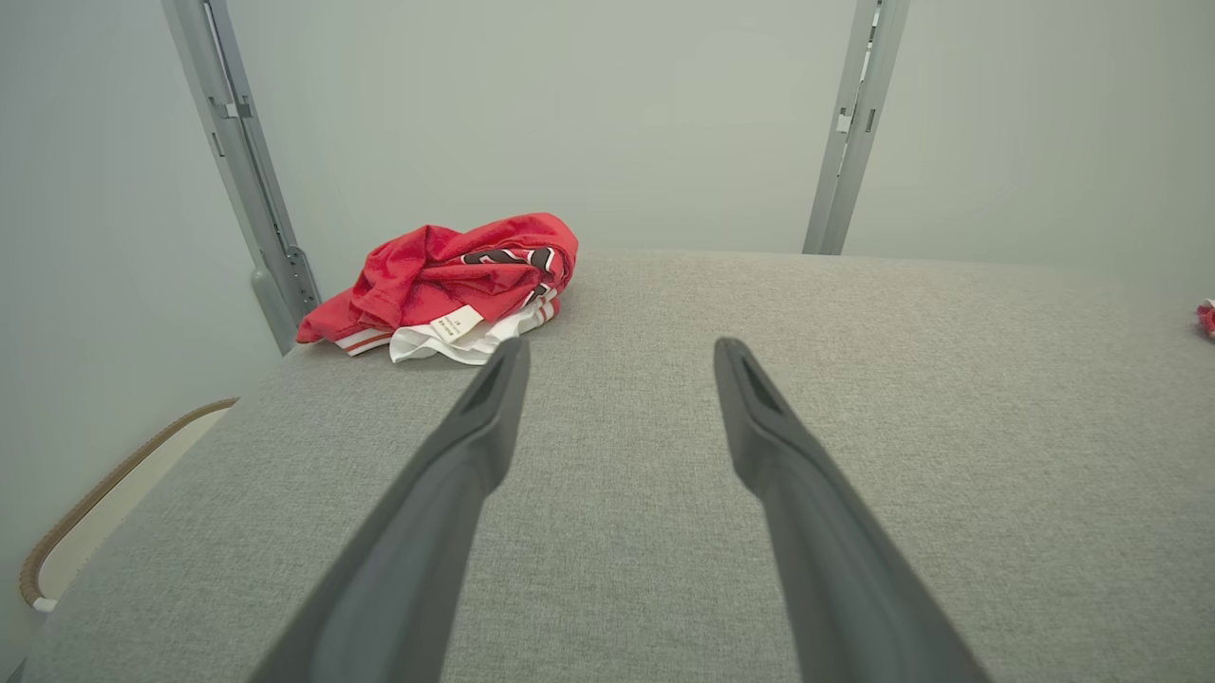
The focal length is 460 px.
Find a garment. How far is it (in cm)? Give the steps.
Pixel: (491, 268)
Opposite edges: (324, 302), (575, 256)
Span in pixels = √((575 - 324)² + (302 - 256)²) = 255 px
Actual span ≈ 20.9 cm
Depth = focal length × actual span / span in pixels = 460 × 20.9 / 255 = 37.7 cm
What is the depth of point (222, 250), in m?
0.696
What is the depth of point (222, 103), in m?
0.696
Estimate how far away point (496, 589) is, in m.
0.215
